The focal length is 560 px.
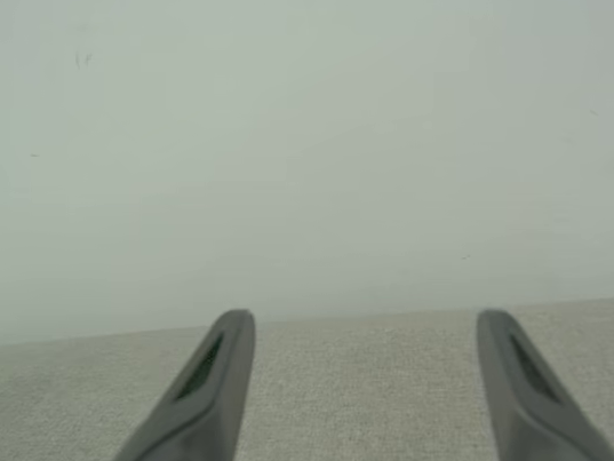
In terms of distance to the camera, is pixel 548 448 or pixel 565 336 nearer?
pixel 548 448

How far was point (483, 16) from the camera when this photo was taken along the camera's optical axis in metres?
0.54

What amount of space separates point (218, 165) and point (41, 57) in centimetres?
22.4

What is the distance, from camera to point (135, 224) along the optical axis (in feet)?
2.31

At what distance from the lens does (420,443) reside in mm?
297

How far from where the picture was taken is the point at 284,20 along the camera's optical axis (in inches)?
23.16

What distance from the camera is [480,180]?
0.59 meters

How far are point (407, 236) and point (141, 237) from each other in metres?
0.33

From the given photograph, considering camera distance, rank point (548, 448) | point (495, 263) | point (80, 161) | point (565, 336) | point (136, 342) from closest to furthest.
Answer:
point (548, 448), point (565, 336), point (136, 342), point (495, 263), point (80, 161)

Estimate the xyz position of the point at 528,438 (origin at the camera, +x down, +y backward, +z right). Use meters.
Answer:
(0.031, -0.078, 0.033)

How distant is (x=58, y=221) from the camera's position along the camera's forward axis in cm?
73.0

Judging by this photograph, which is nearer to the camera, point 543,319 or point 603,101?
point 543,319

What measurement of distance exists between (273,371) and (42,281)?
0.49m

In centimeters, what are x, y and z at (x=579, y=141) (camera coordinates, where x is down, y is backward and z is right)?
(-9.1, -55.6, 27.4)

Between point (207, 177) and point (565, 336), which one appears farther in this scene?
point (207, 177)

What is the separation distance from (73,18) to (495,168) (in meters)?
0.47

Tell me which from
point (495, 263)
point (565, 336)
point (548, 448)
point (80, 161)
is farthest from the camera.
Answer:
point (80, 161)

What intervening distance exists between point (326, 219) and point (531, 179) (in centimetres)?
22.6

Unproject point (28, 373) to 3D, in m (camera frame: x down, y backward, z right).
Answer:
(0.124, -0.495, -0.242)

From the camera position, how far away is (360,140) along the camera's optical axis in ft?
1.99

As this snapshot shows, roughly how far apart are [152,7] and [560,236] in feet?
1.61

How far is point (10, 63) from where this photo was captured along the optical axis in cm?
67.5

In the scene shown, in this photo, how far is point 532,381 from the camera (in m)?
0.09
